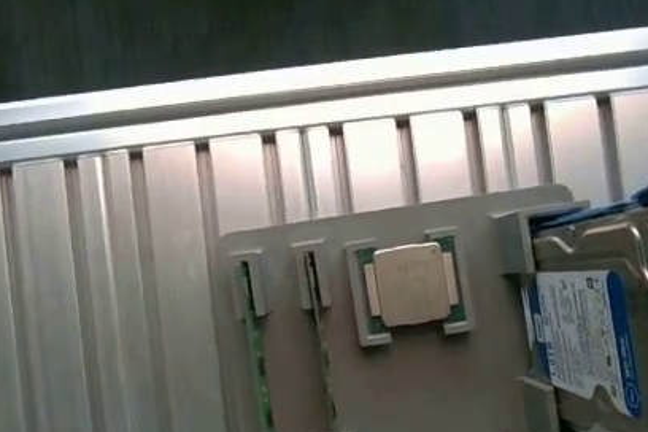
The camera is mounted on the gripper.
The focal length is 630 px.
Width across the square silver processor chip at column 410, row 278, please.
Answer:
Approximately 1.9 inches.
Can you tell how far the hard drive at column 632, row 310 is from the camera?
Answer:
Approximately 9.3 inches.
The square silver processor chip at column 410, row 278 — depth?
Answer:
Approximately 13.6 inches.
